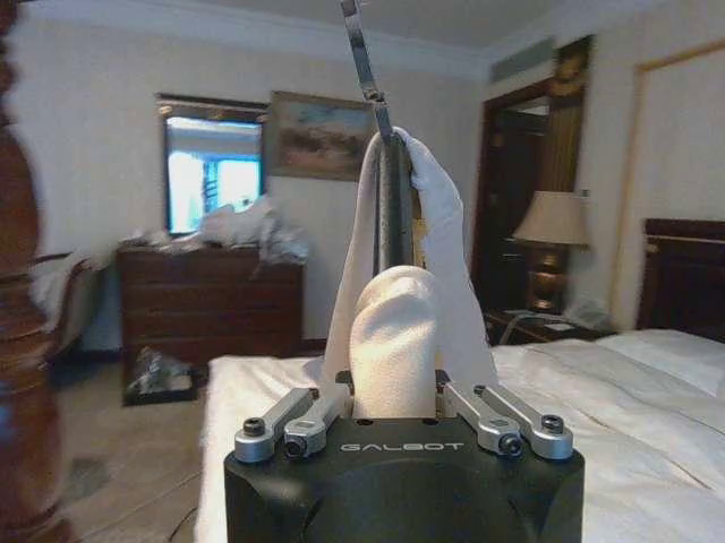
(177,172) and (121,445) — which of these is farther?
(177,172)

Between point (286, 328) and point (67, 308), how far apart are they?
50.87 inches

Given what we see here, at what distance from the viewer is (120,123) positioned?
3017 millimetres

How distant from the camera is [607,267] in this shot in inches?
101.58

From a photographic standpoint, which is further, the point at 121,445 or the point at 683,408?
the point at 121,445

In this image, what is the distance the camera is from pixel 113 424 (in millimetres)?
2341

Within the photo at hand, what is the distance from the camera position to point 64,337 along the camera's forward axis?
2.481m

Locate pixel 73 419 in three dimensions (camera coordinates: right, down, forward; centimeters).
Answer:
(-157.7, 76.6, 239.4)

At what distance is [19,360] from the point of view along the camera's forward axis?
1.268 ft

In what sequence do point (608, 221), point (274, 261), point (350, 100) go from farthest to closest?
point (350, 100) > point (274, 261) > point (608, 221)

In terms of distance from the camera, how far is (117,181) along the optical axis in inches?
120.84

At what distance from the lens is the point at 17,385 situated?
39.0 centimetres

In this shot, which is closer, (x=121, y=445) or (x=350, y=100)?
(x=121, y=445)

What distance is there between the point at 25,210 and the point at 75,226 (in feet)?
10.424

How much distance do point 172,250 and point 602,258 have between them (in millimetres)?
2607

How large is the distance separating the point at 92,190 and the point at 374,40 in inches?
92.41

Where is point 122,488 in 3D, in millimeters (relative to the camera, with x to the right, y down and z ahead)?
(-1004, 876, 1839)

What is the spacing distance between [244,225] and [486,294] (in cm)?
213.2

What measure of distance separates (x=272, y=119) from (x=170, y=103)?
701 millimetres

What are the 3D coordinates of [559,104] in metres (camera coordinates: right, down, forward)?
(1.269, -1.133, 2.896)

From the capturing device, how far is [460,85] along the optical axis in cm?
373.3

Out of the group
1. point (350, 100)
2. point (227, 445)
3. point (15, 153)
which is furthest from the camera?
point (350, 100)

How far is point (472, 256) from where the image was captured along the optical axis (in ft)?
12.964
